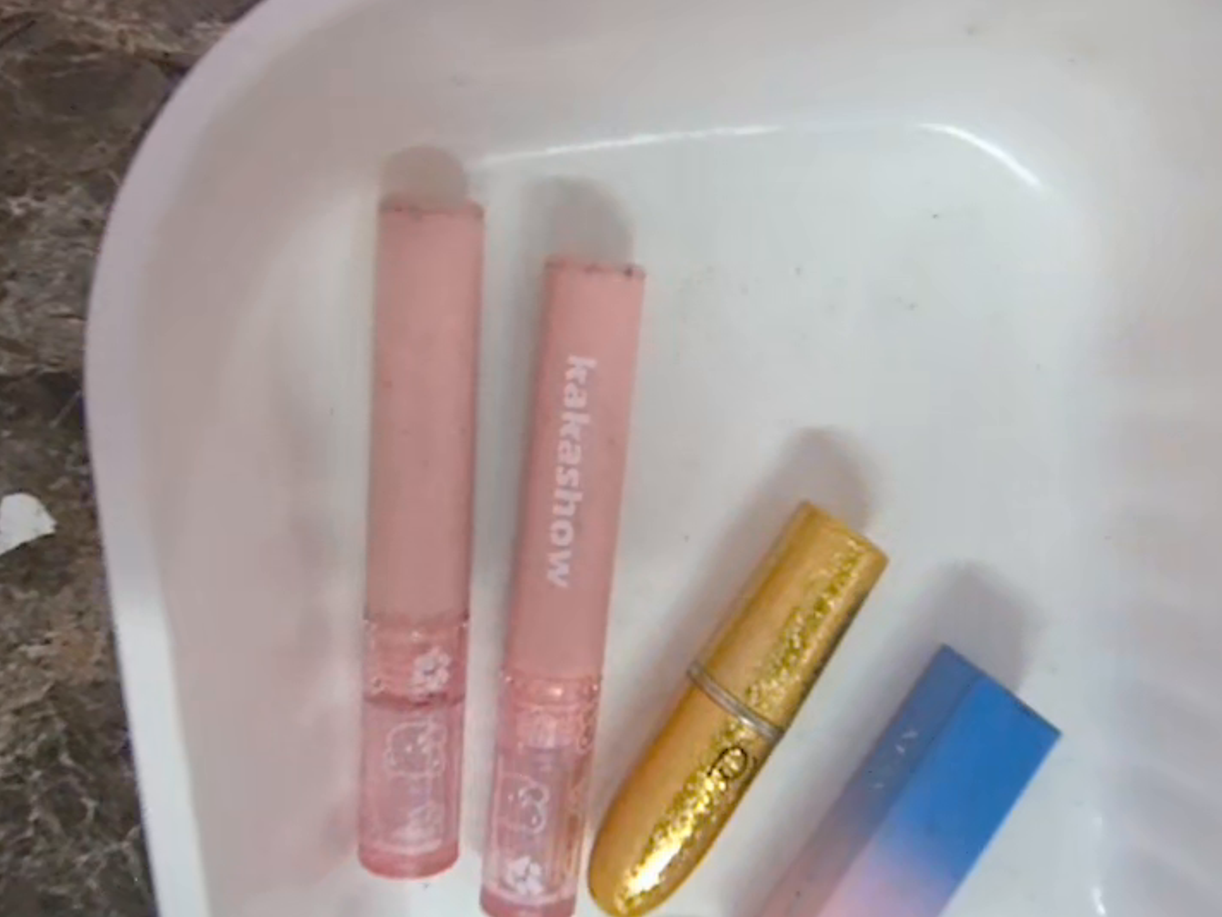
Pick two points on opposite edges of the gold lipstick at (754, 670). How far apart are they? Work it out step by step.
Physical size ≈ 7.3 cm
Edges: (605, 907), (846, 525)
Size in pixels = sqrt((846 - 605)^2 + (907 - 525)^2) = 452 px
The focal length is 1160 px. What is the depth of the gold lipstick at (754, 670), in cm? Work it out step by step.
Distance from the camera = focal length * physical size / size in pixels = 1160 * 7.3 / 452 = 18.7 cm
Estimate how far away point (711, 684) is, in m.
0.193
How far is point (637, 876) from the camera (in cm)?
19.4
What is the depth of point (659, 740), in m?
0.195
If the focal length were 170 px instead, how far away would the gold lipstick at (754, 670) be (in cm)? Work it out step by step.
Distance from the camera = focal length * physical size / size in pixels = 170 * 7.3 / 452 = 2.7 cm
